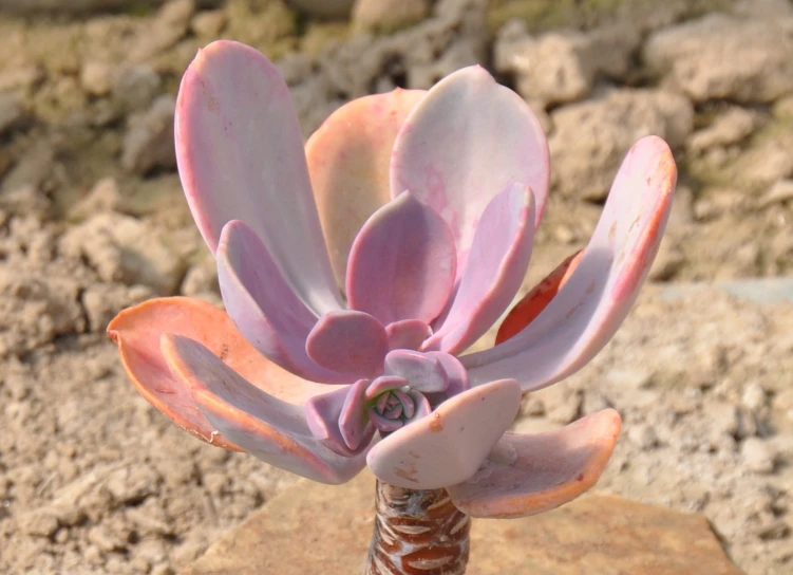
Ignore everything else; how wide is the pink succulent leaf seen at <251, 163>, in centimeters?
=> 2.2cm
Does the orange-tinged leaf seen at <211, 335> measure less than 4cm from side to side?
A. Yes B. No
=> A. Yes
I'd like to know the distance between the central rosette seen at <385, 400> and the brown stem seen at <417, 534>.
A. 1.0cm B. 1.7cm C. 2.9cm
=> C. 2.9cm
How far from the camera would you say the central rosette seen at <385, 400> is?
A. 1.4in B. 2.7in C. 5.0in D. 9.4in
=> D. 9.4in
